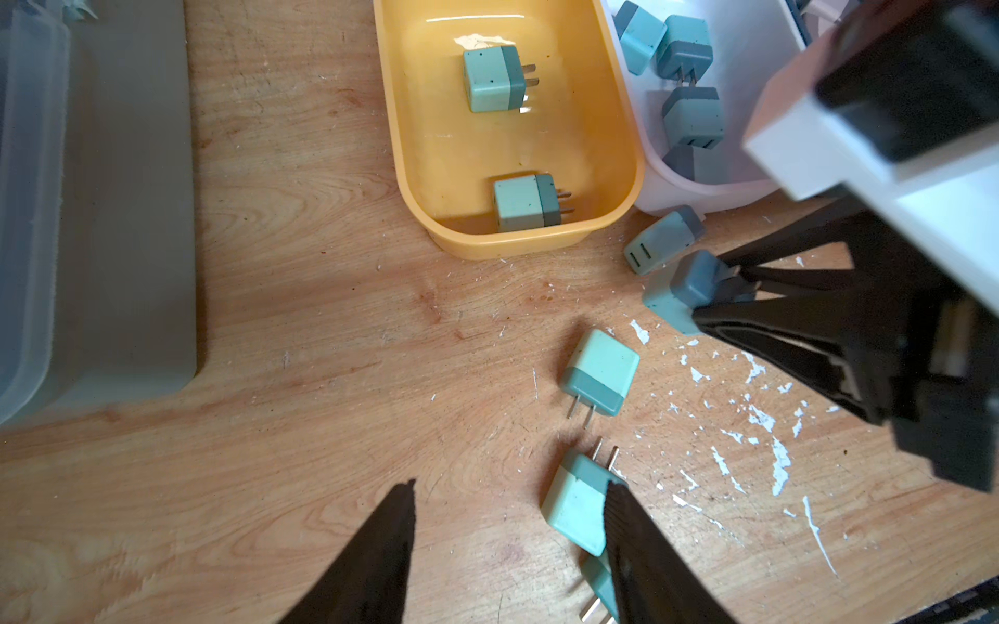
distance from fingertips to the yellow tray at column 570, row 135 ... 28.9 cm.
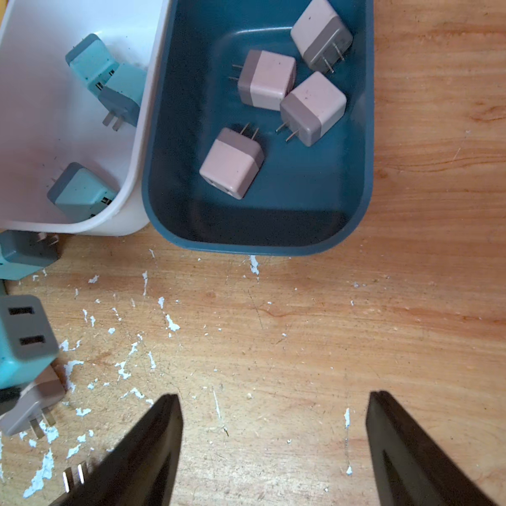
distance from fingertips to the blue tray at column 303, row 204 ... 18.4 cm.
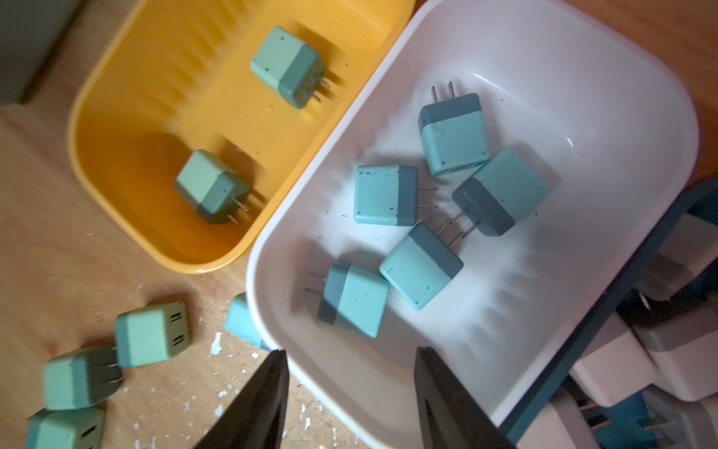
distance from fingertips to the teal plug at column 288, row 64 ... 19.7 cm.
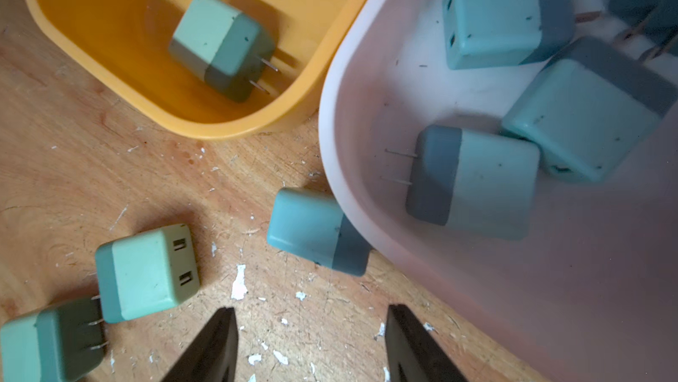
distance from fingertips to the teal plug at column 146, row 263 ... 10.5 cm.
